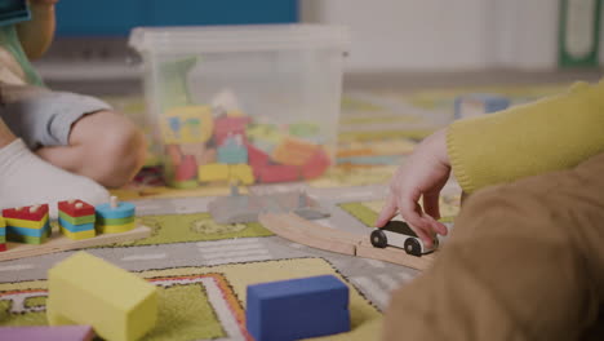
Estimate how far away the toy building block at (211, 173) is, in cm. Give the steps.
Edges: (197, 173), (228, 171)
Actual size ≈ 4.9 cm
Size in the image = √((228 - 197)² + (173 - 171)²) = 31 px
Focal length ≈ 690 px
Depth = focal length × actual size / size in the image = 690 × 4.9 / 31 = 109.1 cm
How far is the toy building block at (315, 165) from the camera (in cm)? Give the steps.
Edges: (326, 153), (304, 179)
Actual size ≈ 5.7 cm
Size in the image = √((326 - 304)² + (179 - 153)²) = 34 px
Depth = focal length × actual size / size in the image = 690 × 5.7 / 34 = 115.7 cm
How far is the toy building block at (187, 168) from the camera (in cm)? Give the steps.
Edges: (186, 155), (186, 180)
Actual size ≈ 4.0 cm
Size in the image = 180 - 155 = 25 px
Depth = focal length × actual size / size in the image = 690 × 4.0 / 25 = 110.4 cm
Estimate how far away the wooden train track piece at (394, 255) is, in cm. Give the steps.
Edges: (355, 248), (430, 262)
Actual size ≈ 8.0 cm
Size in the image = √((430 - 355)² + (262 - 248)²) = 76 px
Depth = focal length × actual size / size in the image = 690 × 8.0 / 76 = 72.6 cm
